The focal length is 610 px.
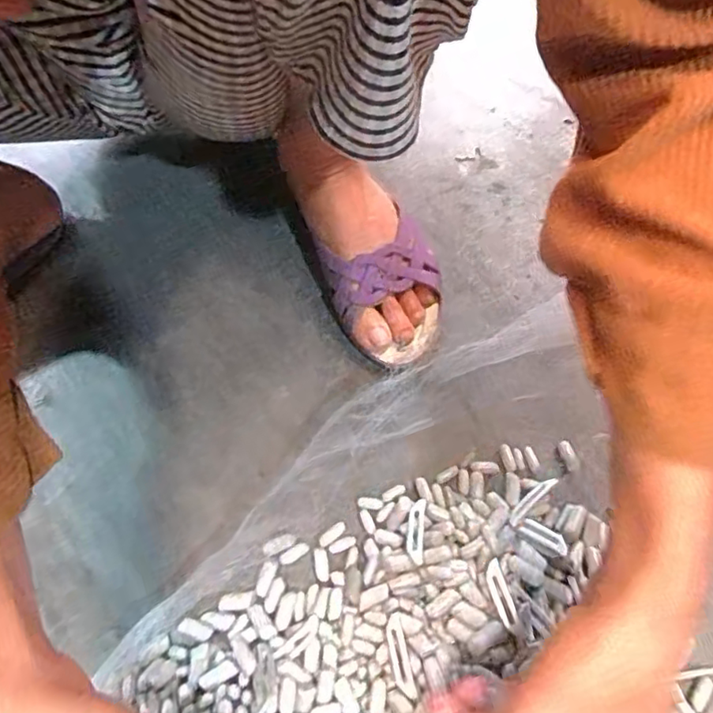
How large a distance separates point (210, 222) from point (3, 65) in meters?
0.192

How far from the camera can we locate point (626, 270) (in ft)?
0.750

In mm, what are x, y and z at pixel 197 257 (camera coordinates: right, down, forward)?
(-129, -83, 503)

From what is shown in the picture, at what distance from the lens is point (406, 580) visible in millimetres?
371

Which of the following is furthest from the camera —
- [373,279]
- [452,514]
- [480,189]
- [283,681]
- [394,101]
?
[480,189]

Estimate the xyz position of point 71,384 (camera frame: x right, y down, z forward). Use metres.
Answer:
(-0.197, 0.017, 0.447)

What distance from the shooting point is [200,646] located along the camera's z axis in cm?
36.7

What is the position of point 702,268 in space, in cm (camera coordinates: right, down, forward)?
(12.6, -3.2, 21.0)

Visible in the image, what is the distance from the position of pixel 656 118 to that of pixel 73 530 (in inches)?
15.92

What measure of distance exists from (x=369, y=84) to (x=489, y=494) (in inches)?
10.38

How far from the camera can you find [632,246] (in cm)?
22.7

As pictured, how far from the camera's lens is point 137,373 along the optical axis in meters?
0.456

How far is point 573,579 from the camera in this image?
1.196 feet

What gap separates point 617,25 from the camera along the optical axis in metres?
0.178

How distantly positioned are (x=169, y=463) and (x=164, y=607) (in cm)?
9.8

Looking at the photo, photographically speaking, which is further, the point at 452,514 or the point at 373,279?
the point at 373,279

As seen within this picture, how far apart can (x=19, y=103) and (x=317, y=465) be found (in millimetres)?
292

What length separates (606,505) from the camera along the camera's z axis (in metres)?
0.384

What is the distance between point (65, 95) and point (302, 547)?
1.063 feet

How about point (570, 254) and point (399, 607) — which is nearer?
point (570, 254)

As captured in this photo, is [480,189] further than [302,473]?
Yes

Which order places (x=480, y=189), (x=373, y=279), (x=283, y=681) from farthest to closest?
(x=480, y=189) → (x=373, y=279) → (x=283, y=681)

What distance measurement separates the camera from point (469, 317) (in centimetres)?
45.4
